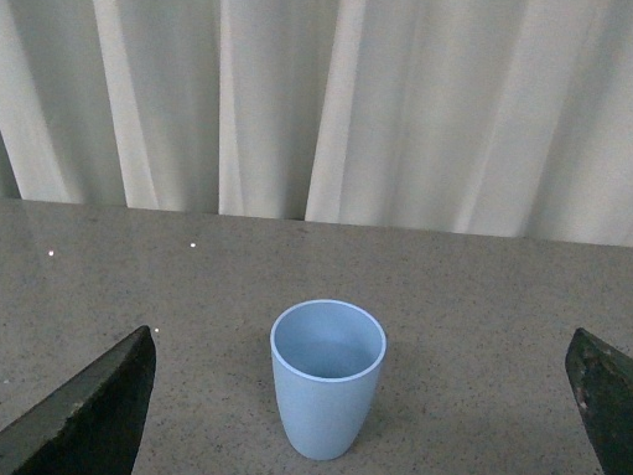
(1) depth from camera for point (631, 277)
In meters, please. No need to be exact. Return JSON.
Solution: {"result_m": 0.59}
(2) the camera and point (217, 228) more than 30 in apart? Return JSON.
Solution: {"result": false}
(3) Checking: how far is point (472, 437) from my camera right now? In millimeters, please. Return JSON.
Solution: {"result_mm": 392}
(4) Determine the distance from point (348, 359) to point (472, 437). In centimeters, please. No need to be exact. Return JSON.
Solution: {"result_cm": 12}
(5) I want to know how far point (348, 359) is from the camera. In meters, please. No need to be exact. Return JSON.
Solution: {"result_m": 0.38}
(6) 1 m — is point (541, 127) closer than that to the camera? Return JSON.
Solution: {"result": true}
